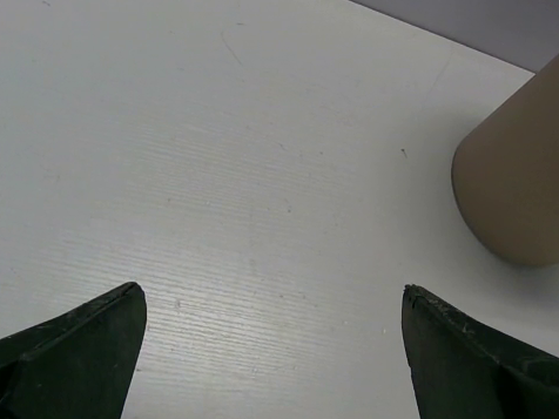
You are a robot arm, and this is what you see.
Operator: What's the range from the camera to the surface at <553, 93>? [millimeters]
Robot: Looks like 355 mm.
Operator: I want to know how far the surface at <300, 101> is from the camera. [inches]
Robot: Close to 17.0 in.
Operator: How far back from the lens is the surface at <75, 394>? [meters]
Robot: Looks like 0.100 m.
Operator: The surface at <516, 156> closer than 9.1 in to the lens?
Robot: No
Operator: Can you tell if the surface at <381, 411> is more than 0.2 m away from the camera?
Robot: Yes
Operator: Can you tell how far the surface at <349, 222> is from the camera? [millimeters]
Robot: The surface at <349, 222> sits about 400 mm away.
